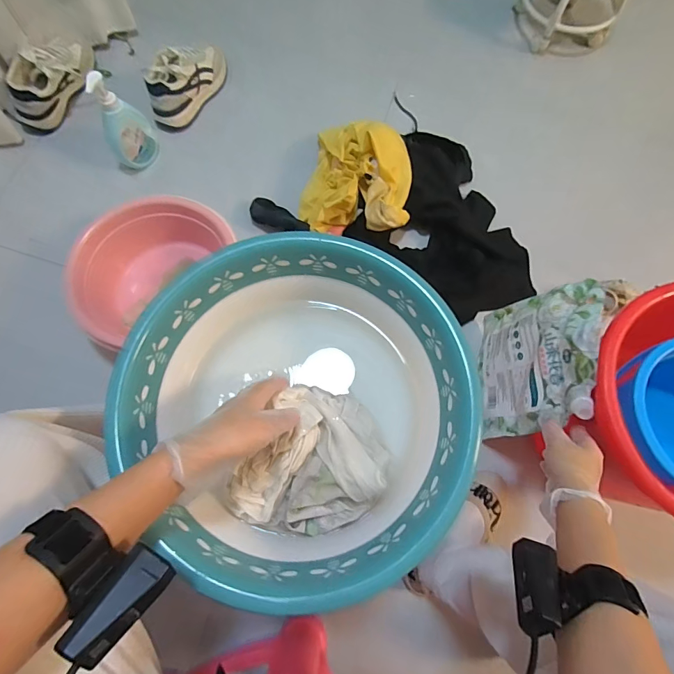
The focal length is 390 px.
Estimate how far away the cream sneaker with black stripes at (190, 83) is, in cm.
98.6
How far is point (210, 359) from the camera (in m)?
0.398
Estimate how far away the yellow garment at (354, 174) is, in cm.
87.3
